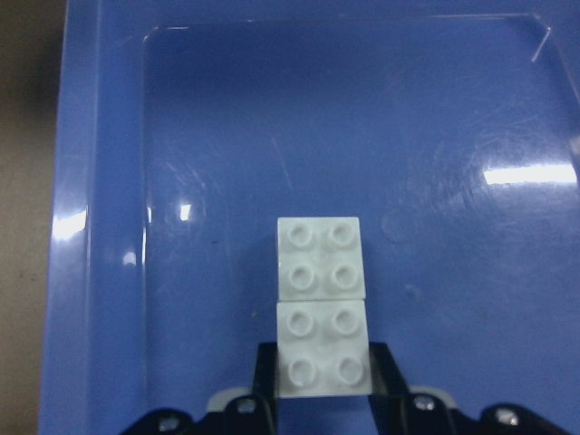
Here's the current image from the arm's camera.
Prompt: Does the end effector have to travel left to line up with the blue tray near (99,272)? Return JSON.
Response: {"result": true}

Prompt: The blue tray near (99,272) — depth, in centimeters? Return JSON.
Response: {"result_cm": 14.7}

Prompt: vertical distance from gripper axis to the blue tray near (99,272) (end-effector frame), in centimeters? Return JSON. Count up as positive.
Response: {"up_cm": 4.1}

